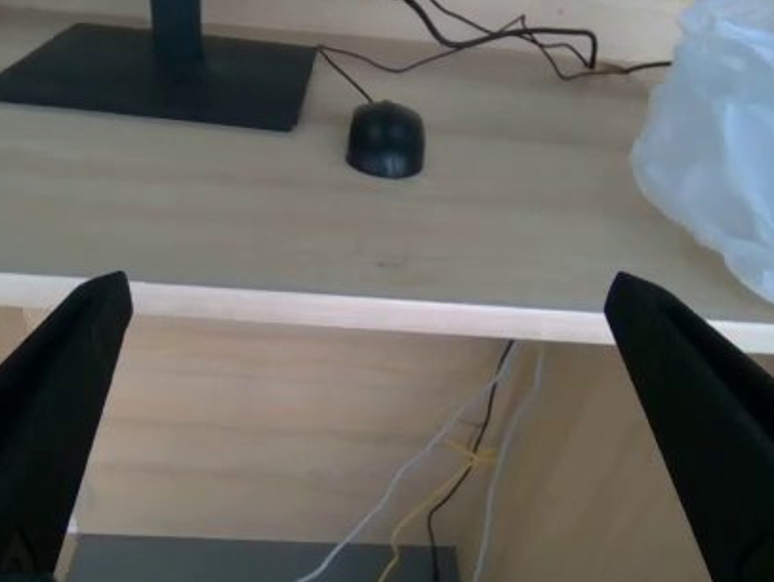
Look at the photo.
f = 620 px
Please check if the mouse at (384, 140)'s width goes beyond 0.96 inches.
Answer:
Yes
Checking: how far is the mouse at (384, 140) from the table at (290, 287) in inches? Just the number.
Answer:
6.4
distance camera the mouse at (384, 140)
Use inches. Just the number.
Answer:
15.3
